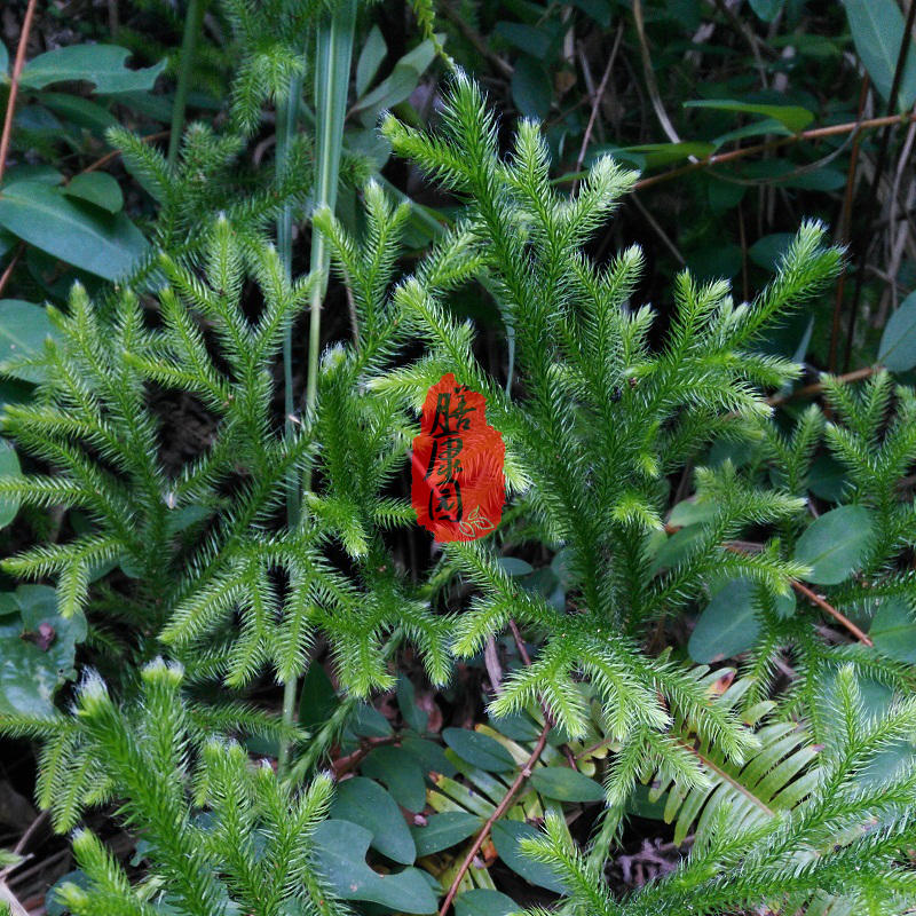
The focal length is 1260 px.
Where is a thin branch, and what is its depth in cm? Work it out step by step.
Pixel: (598, 100)
Edges: (574, 189), (622, 25)
Size in pixels = sqrt((622 - 574)^2 + (189 - 25)^2) = 171 px
Actual size ≈ 8.7 cm
Depth = focal length * actual size / size in pixels = 1260 * 8.7 / 171 = 64.1 cm
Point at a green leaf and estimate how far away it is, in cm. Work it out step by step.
Pixel: (89, 69)
Edges: (24, 66), (160, 72)
Size in pixels = sqrt((160 - 24)^2 + (72 - 66)^2) = 136 px
Actual size ≈ 6.0 cm
Depth = focal length * actual size / size in pixels = 1260 * 6.0 / 136 = 55.6 cm
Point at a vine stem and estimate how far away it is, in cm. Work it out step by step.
Pixel: (831, 612)
Edges: (791, 579), (873, 645)
Size in pixels = sqrt((873 - 791)^2 + (645 - 579)^2) = 105 px
Actual size ≈ 4.1 cm
Depth = focal length * actual size / size in pixels = 1260 * 4.1 / 105 = 49.2 cm
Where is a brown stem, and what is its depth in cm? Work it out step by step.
Pixel: (845, 228)
Edges: (831, 370), (866, 74)
Size in pixels = sqrt((866 - 831)^2 + (370 - 74)^2) = 298 px
Actual size ≈ 14.1 cm
Depth = focal length * actual size / size in pixels = 1260 * 14.1 / 298 = 59.6 cm
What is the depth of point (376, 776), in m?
0.489
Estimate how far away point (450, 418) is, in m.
0.461
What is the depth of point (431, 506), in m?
0.489
